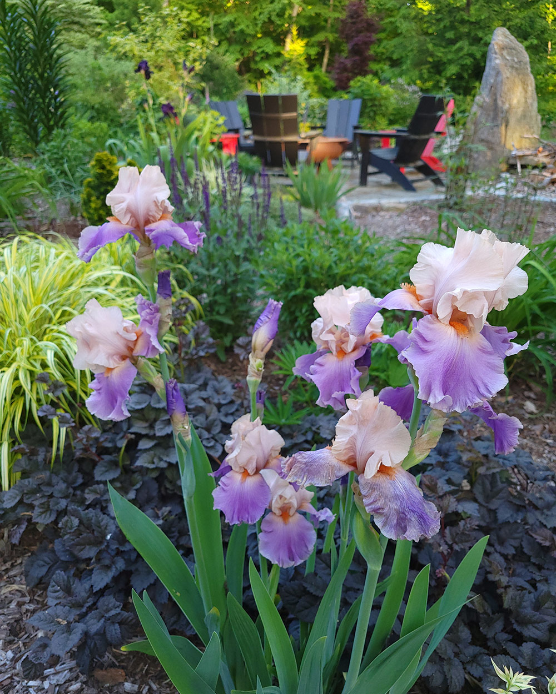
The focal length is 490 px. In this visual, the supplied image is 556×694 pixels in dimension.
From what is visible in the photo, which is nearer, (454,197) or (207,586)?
(207,586)

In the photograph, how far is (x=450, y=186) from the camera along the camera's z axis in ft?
15.0

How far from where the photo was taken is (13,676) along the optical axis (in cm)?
121

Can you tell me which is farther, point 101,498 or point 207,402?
point 207,402

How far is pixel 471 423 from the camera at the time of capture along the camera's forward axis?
146cm

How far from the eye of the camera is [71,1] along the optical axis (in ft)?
21.4

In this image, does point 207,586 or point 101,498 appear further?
point 101,498

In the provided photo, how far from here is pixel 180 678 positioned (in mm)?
726

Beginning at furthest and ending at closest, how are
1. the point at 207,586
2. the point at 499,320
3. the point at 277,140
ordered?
the point at 277,140 → the point at 499,320 → the point at 207,586

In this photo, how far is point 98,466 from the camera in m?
1.50

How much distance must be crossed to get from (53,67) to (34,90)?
1.08 feet

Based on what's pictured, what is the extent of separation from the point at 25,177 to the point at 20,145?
1.81 metres

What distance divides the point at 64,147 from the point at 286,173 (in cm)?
243

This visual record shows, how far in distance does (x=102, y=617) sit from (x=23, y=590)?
429 mm

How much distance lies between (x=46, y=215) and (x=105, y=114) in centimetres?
332

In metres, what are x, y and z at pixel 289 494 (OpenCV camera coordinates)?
(0.02, 0.23, 0.78)

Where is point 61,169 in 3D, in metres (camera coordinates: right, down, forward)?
(-2.07, -1.70, 4.74)

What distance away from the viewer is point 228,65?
8086mm

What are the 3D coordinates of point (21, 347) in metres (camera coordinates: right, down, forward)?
(-0.98, 0.00, 1.89)

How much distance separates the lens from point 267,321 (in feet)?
2.77

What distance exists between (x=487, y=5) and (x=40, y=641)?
10.4 ft

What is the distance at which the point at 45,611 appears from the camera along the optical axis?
1.18 meters

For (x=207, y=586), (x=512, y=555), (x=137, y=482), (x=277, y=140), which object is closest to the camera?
(x=207, y=586)
